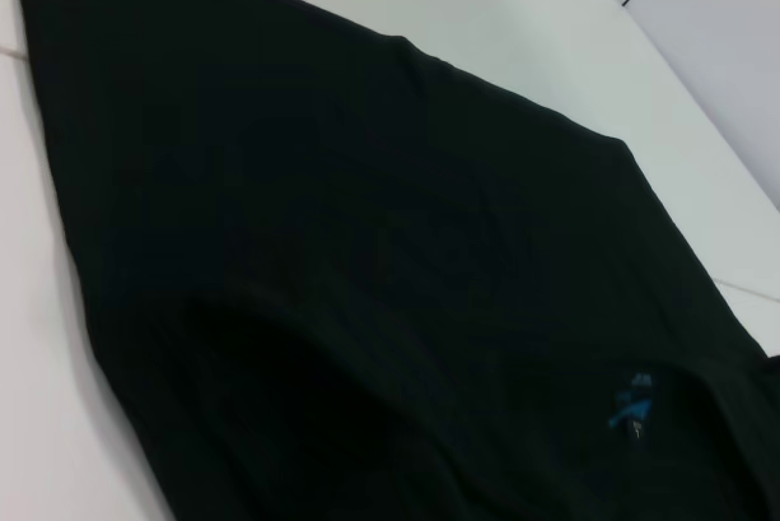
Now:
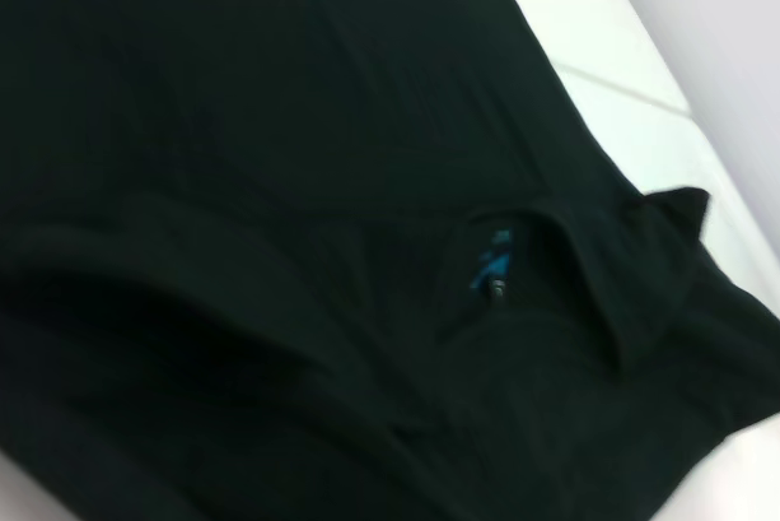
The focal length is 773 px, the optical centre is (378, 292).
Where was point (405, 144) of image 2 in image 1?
[605, 377]
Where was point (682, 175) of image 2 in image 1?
out of view
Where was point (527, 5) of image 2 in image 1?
[695, 237]
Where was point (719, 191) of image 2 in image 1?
out of view
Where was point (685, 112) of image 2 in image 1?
out of view
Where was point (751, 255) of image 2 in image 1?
out of view
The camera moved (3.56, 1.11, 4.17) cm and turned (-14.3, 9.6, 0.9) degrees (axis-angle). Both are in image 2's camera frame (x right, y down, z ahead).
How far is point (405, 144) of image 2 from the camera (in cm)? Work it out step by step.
Match in image 1: (605, 377)
Lens distortion: small
Corrected for the turn = (605, 377) rotated by (14.3, -9.6, -0.9) degrees = (470, 180)
Disparity in x = 470 - 405 = 65 px
Pixels from centre = 470 - 378 = 92 px
Depth = (focal length × move right - pixels from centre × move ahead) / disparity = (773 × 3.56 - 92 × 4.17) / 65 = (2751.88 - 383.64) / 65 = 2368.24 / 65 = 36.4 cm
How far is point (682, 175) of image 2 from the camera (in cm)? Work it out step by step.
Match in image 1: out of view, so can't triangulate
Estimated depth ≈ 71.1 cm
